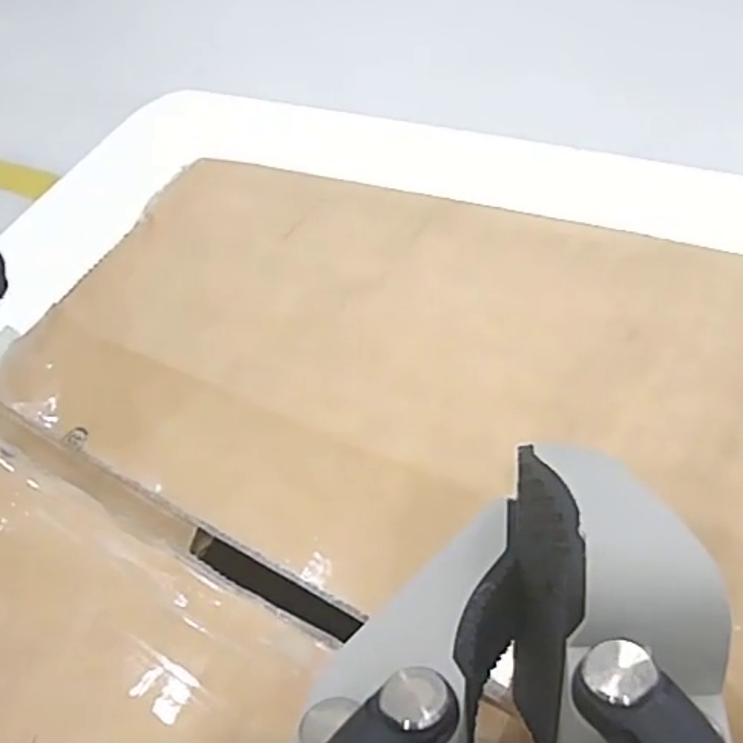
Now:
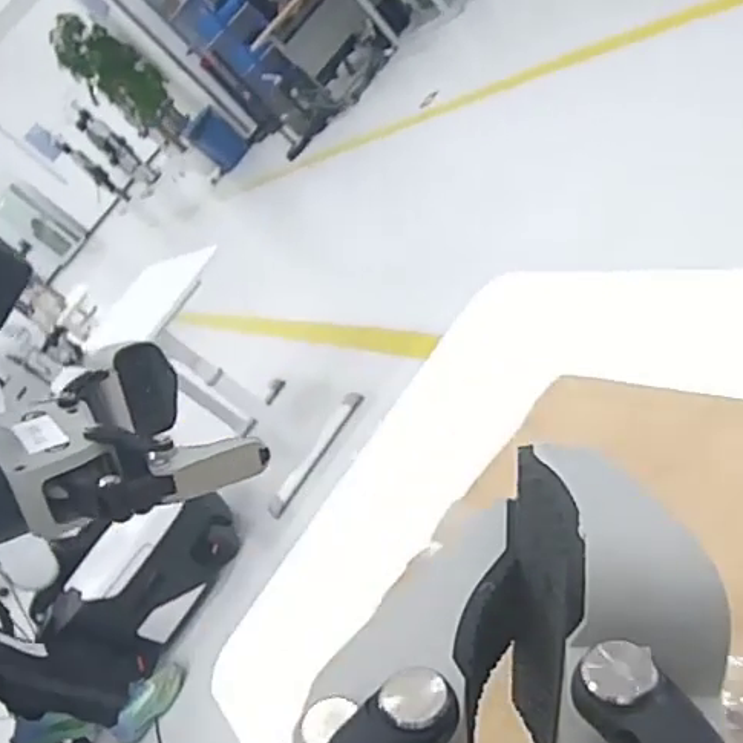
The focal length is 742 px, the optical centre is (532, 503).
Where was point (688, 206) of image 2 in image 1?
[419, 105]
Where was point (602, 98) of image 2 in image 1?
out of view
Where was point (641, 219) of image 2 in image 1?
[366, 108]
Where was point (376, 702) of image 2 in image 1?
on the gripper
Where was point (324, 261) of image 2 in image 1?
out of view
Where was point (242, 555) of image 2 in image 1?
out of view
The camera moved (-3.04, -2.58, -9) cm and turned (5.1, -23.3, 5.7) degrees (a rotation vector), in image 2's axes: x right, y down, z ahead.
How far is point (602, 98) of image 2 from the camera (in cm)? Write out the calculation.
Same point in image 1: out of view, so can't triangulate
Depth by eye ≈ 244.7 cm
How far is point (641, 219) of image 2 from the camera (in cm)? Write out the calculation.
Same point in image 1: (366, 108)
Lens distortion: too large to triangulate
Depth by eye ≈ 191.5 cm
